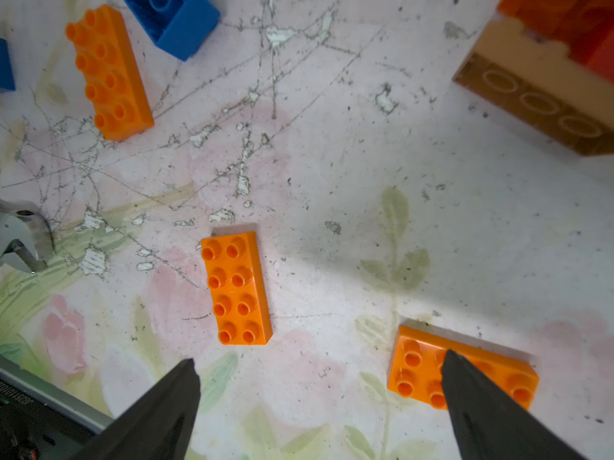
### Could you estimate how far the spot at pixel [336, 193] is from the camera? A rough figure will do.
14 centimeters

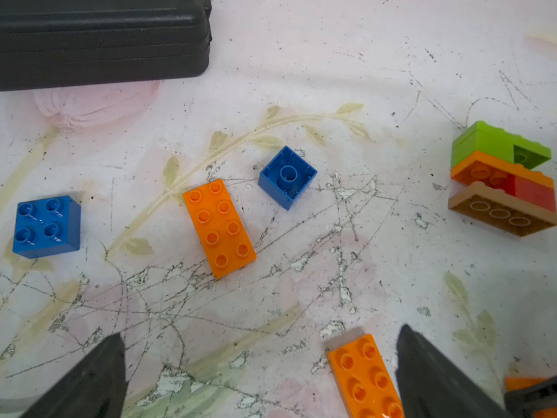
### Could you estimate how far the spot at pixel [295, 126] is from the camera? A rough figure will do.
27 centimeters

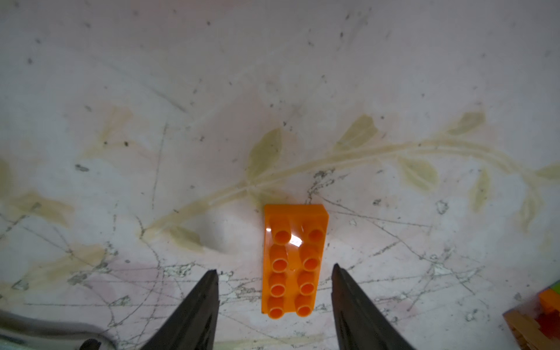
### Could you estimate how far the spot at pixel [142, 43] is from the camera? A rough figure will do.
7 centimeters

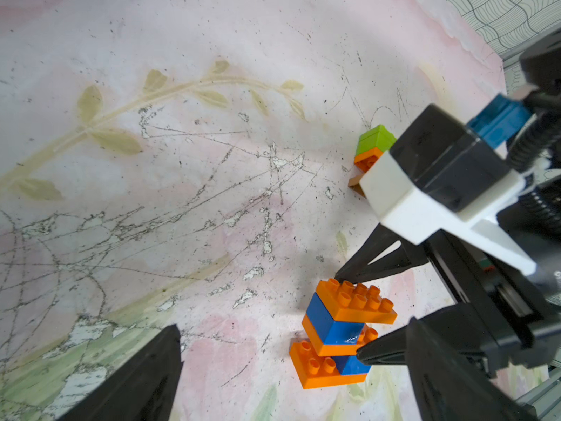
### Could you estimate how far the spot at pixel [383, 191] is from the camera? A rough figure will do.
10 centimeters

